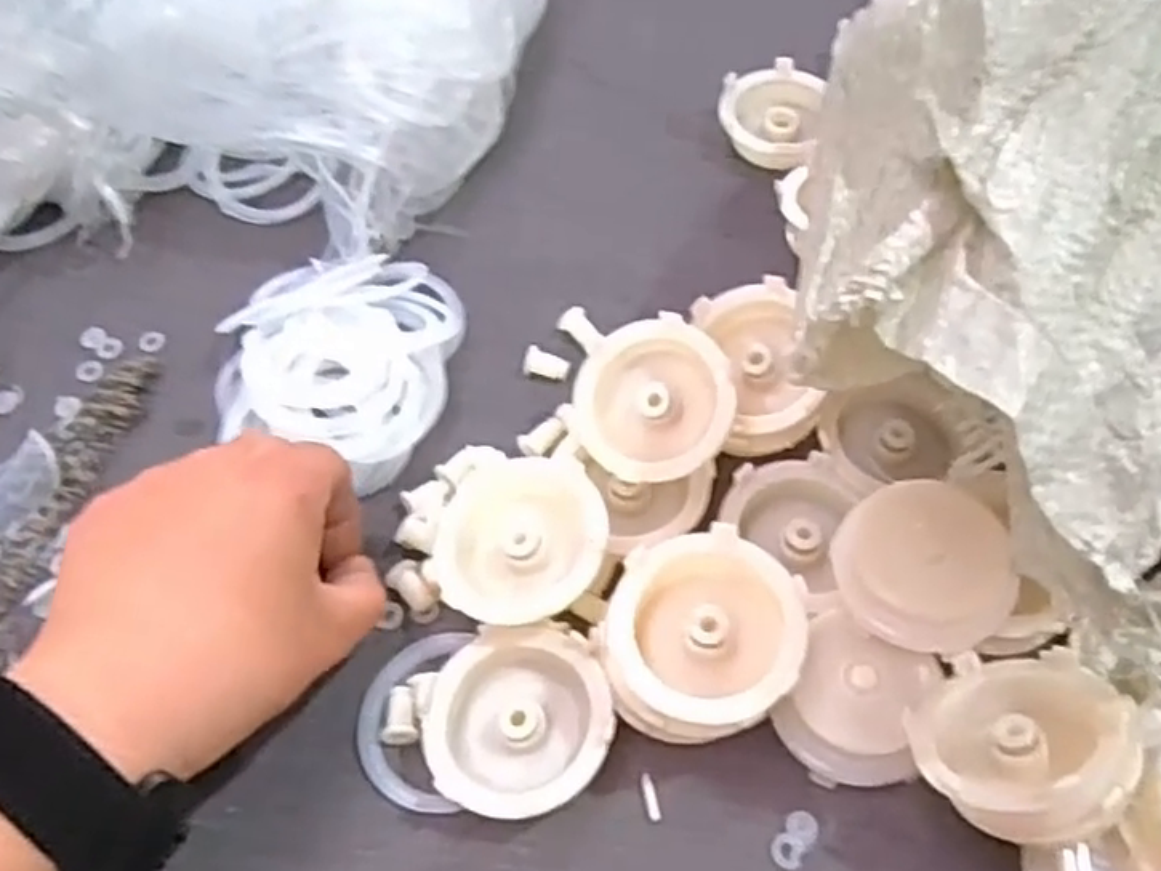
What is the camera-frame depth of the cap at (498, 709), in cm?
30.3
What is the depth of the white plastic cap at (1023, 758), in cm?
27.9
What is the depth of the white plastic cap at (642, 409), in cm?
34.6
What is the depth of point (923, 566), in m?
0.302
